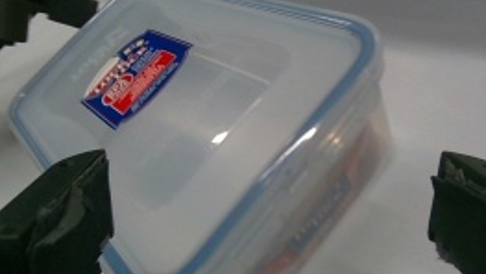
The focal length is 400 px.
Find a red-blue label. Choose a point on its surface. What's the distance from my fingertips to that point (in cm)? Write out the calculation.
Where the fingertips would meet: at (267, 173), depth ≈ 11.2 cm
Red-blue label: at (135, 76), depth ≈ 18.8 cm
Ahead = object depth − fingertip depth = 18.8 − 11.2 = 7.6 cm
Right of the fingertips ≈ -5.6 cm
Down from the fingertips ≈ -4.0 cm
Distance = √(ahead² + right² + down²) = √(7.6² + (-5.6)² + (-4.0)²) = 10.3 cm
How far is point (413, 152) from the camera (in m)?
0.181
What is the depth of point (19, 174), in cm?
32.1
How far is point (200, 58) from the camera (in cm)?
17.3
